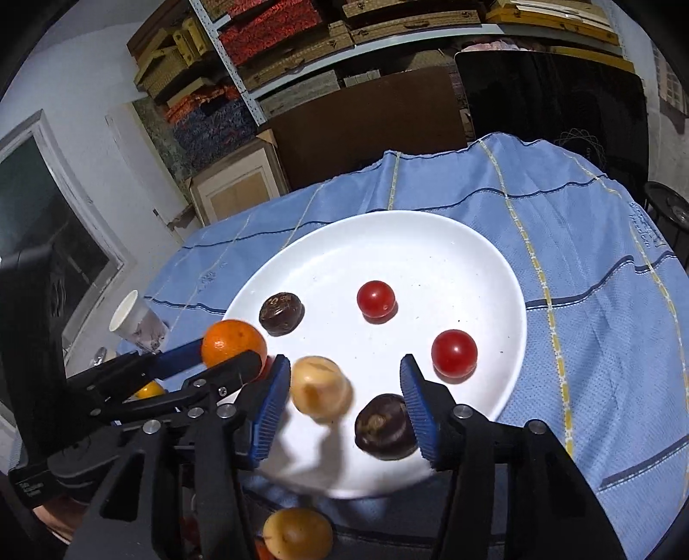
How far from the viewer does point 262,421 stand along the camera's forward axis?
3.00 inches

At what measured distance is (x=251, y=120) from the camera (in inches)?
42.41

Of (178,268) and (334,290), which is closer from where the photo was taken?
(334,290)

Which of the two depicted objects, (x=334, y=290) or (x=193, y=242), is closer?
(x=334, y=290)

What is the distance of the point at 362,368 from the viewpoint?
0.190 metres

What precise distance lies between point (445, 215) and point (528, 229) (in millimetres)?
97

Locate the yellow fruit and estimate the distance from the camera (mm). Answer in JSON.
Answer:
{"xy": [319, 388], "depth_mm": 156}

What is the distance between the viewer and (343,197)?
1.313ft

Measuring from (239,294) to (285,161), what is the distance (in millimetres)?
1084

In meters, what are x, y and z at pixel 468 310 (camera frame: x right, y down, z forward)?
(0.091, 0.013, 0.184)

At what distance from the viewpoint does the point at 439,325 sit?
188 mm

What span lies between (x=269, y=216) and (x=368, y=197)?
0.648ft

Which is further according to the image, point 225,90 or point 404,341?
point 225,90

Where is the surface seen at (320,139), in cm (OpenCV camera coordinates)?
(-11.4, -68.3, 103.2)

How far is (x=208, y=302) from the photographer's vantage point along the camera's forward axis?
0.347 m

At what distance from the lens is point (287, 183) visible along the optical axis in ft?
3.857

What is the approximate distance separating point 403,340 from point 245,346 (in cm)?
11.2

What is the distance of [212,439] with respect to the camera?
0.061 metres
